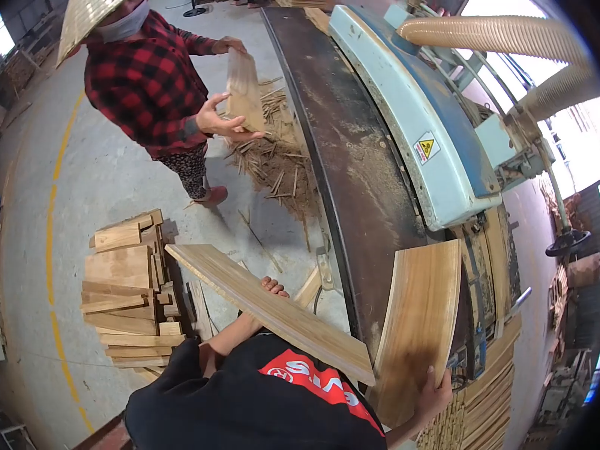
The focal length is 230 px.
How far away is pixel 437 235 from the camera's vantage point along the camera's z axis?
0.721 meters

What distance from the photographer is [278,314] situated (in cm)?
44.2

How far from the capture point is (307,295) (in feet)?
4.546

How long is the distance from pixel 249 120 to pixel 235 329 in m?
0.433

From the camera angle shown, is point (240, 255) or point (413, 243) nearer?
point (413, 243)

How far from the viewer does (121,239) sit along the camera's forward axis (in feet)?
3.330

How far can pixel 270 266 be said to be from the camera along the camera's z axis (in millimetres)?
1458

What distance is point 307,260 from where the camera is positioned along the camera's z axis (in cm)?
151.3

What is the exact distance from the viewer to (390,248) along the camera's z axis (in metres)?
0.660

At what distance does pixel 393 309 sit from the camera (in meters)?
0.580

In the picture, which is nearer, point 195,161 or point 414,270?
point 414,270

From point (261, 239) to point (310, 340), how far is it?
1.144 m

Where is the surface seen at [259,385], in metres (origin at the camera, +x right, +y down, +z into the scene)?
(-0.041, 0.181, 0.211)

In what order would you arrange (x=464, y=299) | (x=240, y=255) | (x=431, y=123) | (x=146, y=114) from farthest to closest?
(x=240, y=255) > (x=464, y=299) > (x=431, y=123) > (x=146, y=114)

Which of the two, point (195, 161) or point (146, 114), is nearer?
point (146, 114)

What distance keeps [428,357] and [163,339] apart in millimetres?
1126

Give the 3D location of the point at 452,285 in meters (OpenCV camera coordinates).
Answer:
(0.358, 0.136, 0.439)

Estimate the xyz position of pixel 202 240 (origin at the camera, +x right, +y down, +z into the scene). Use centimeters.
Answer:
(-63.9, 10.2, 142.3)

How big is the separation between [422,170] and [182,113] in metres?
0.776

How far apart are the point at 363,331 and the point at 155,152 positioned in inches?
36.96

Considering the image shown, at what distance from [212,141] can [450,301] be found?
5.767 ft

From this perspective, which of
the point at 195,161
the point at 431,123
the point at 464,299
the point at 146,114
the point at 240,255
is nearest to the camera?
the point at 146,114

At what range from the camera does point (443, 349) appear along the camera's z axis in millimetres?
386
